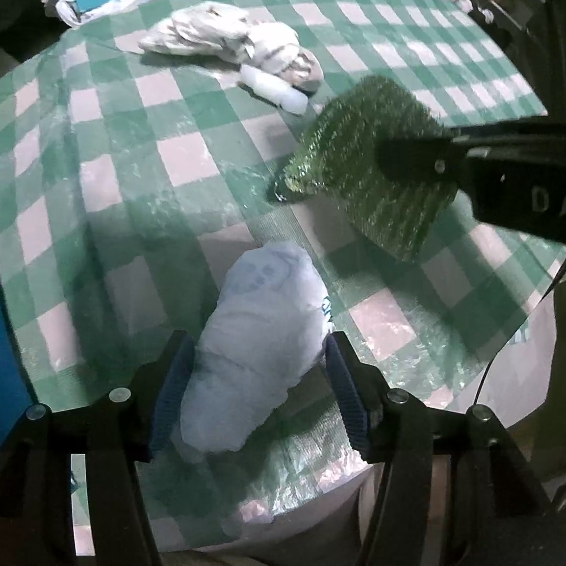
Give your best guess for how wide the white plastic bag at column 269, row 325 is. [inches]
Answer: 1.7
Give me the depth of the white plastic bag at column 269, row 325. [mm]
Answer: 107
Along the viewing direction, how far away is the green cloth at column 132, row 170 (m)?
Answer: 0.158
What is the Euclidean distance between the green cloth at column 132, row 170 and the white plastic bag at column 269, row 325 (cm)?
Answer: 11.8
